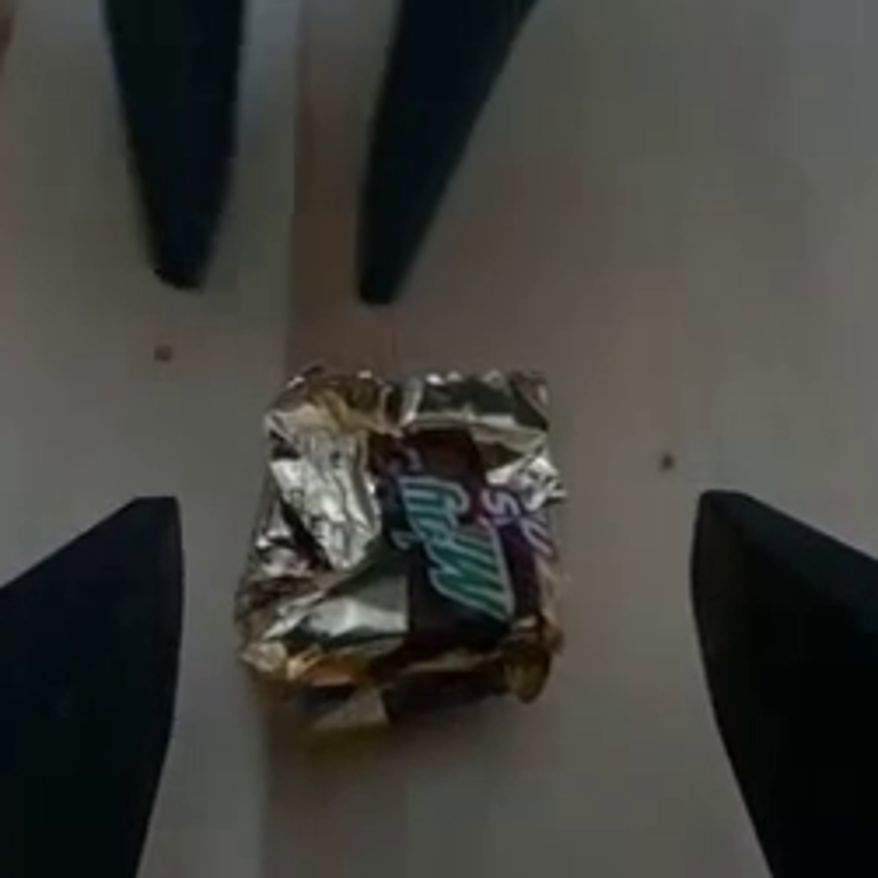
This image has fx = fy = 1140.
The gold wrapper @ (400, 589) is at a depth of 11 centimeters.
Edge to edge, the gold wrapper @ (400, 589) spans 3 centimeters.
